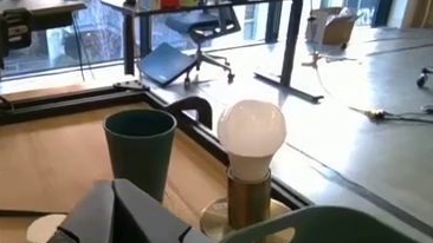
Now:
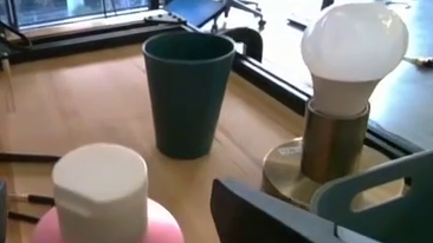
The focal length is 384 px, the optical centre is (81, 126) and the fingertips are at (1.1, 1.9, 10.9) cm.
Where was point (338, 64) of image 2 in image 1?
[241, 144]
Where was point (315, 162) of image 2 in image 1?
[237, 215]
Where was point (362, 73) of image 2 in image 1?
[258, 151]
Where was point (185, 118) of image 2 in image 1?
[138, 181]
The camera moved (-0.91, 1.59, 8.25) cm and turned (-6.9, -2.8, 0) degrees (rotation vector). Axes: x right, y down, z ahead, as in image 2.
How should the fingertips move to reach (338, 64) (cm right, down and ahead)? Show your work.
Match in image 1: (241, 144)
Lens distortion: small
With the camera's turn undone = (241, 144) rotated by (6.9, 2.8, 0) degrees = (264, 98)
Disparity in x = 264 − 338 = -74 px
Pixels from centre = 264 − 81 = 183 px
Depth = (focal length × move right − pixels from centre × move ahead) ÷ disparity = (384 × (-0.91) − 183 × 8.25) ÷ (-74) = (-349.44 − 1509.75) ÷ (-74) = -1859.19 ÷ (-74) = 25.1 cm
Right of the camera ≈ 17.0 cm
Down from the camera ≈ -4.1 cm
Offset = (right, down, depth) − fingertips = (17.0, -4.1, 25.1) − (1.1, 1.9, 10.9) = (15.9, -6.0, 14.2) cm
Between the fingers? no
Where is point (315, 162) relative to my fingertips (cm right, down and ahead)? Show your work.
Match in image 1: (237, 215)
Lens distortion: small
With the camera's turn undone = (237, 215) rotated by (6.9, 2.8, 0) degrees = (256, 169)
Disparity in x = 256 − 315 = -59 px
Pixels from centre = 256 − 81 = 175 px
Depth = (focal length × move right − pixels from centre × move ahead) ÷ disparity = (384 × (-0.91) − 175 × 8.25) ÷ (-59) = (-349.44 − 1443.75) ÷ (-59) = -1793.19 ÷ (-59) = 30.4 cm
Right of the camera = (x − centre x) × depth ÷ focal length = (315 − 81) × 30.4 ÷ 384 = 18.5 cm
Down from the camera = (y − centre y) × depth ÷ focal length = (162 − 126) × 30.4 ÷ 384 = 2.8 cm
Offset = (right, down, depth) − fingertips = (18.5, 2.8, 30.4) − (1.1, 1.9, 10.9) = (17.4, 0.9, 19.5) cm
Between the fingers? no
